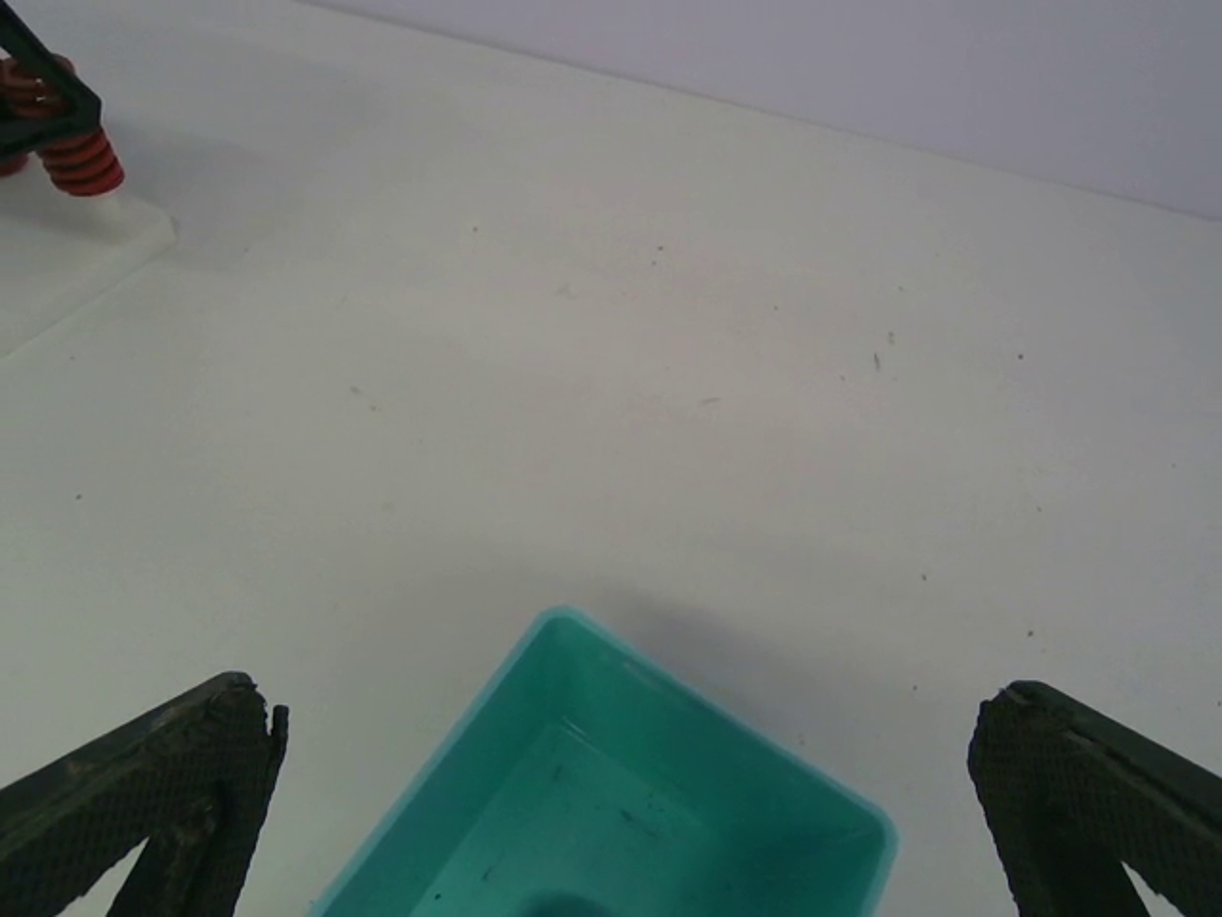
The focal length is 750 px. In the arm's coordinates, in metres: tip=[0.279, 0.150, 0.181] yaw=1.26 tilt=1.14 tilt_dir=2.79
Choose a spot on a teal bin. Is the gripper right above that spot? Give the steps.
Teal bin: at (592, 791)
Spot straight below the gripper: (566, 913)
Error right in the picture ≈ 0.008 m
Error up in the picture ≈ 0.035 m
Picture right, in the arm's axes = (cos(yaw), sin(yaw)) = (cos(1.26), sin(1.26)) = (0.306, 0.952)
Picture up, in the arm's axes = (-sin(yaw), cos(yaw)) = (-0.952, 0.306)
Move = error right × picture right + error up × picture up = 0.008 × (0.306, 0.952) + 0.035 × (-0.952, 0.306) = (-0.031, 0.018) m
Goal = tip + move = (0.279, 0.150) + (-0.031, 0.018) = (0.248, 0.168) m
Distance to move = √((-0.031)² + 0.018²) = 0.036 m
Lined up (within 0.02 m)? 0.036 ≥ 0.02, so no
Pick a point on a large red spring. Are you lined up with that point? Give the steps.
Large red spring: at (83, 167)
Spot straight below the gripper: (566, 913)
Error right in the picture ≈ -0.233 m
Error up in the picture ≈ 0.281 m
Picture right, in the arm's axes = (cos(yaw), sin(yaw)) = (cos(1.26), sin(1.26)) = (0.306, 0.952)
Picture up, in the arm's axes = (-sin(yaw), cos(yaw)) = (-0.952, 0.306)
Move = error right × picture right + error up × picture up = -0.233 × (0.306, 0.952) + 0.281 × (-0.952, 0.306) = (-0.339, -0.136) m
Goal = tip + move = (0.279, 0.150) + (-0.339, -0.136) = (-0.060, 0.014) m
Distance to move = √((-0.339)² + (-0.136)²) = 0.365 m
Lined up (within 0.02 m)? 0.365 ≥ 0.02, so no
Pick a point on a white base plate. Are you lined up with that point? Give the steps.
White base plate: at (65, 247)
Spot straight below the gripper: (566, 913)
Error right in the picture ≈ -0.259 m
Error up in the picture ≈ 0.278 m
Picture right, in the arm's axes = (cos(yaw), sin(yaw)) = (cos(1.26), sin(1.26)) = (0.306, 0.952)
Picture up, in the arm's axes = (-sin(yaw), cos(yaw)) = (-0.952, 0.306)
Move = error right × picture right + error up × picture up = -0.259 × (0.306, 0.952) + 0.278 × (-0.952, 0.306) = (-0.344, -0.162) m
Goal = tip + move = (0.279, 0.150) + (-0.344, -0.162) = (-0.065, -0.012) m
Distance to move = √((-0.344)² + (-0.162)²) = 0.380 m
Lined up (within 0.02 m)? 0.380 ≥ 0.02, so no
